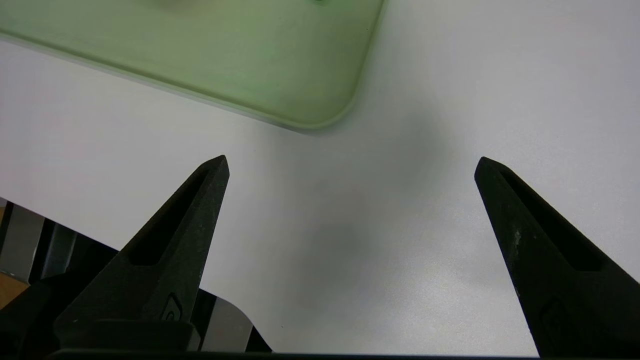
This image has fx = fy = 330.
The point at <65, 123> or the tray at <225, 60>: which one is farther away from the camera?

The point at <65, 123>.

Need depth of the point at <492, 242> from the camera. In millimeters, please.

The point at <492, 242> sits about 206 mm away.

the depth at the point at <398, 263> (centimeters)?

The camera is 22.0 cm from the point at <398, 263>.

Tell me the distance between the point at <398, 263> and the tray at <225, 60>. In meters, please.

Looks like 0.193 m.

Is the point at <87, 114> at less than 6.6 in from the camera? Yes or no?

no

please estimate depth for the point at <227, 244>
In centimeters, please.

Estimated at 24.8 cm.

